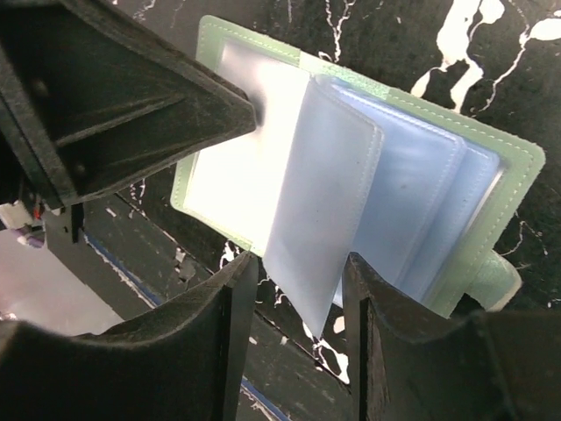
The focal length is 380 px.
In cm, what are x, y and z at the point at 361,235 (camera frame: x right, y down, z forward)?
(3.5, 1.1, 16.1)

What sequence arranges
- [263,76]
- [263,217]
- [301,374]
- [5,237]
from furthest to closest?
[5,237]
[301,374]
[263,217]
[263,76]

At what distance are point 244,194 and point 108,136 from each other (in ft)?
0.25

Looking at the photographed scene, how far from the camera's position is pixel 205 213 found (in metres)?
0.23

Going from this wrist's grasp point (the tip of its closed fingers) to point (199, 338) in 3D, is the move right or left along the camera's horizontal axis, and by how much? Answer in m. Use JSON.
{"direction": "left", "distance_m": 0.023}

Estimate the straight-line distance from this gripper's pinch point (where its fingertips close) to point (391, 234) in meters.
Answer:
0.04

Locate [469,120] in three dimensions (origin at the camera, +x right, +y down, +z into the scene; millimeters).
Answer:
(66, -32, 128)

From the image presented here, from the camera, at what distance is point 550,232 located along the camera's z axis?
123 millimetres

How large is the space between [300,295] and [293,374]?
9.2cm

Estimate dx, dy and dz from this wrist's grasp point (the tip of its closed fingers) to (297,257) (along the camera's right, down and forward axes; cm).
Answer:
(0.1, 0.1, 1.2)

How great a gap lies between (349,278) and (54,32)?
0.12 meters

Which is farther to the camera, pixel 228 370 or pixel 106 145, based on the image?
pixel 106 145

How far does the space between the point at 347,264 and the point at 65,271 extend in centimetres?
35.5

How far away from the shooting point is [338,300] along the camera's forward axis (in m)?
0.18

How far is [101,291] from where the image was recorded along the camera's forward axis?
35.5 centimetres

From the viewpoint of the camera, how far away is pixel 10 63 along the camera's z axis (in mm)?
111

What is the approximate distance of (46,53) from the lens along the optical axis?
4.87 inches

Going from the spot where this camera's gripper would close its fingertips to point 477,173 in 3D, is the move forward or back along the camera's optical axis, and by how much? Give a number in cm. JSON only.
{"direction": "back", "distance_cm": 2.1}

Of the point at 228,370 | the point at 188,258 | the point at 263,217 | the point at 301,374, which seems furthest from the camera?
the point at 188,258

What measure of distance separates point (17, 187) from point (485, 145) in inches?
6.06

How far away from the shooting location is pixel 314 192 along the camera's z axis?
0.483 ft

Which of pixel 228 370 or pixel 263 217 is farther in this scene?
pixel 263 217

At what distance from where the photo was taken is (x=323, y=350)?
0.683 ft

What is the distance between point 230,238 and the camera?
0.22m

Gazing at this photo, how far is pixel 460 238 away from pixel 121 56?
5.42 inches

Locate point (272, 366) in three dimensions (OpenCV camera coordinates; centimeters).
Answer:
(-0.5, 10.0, 24.5)
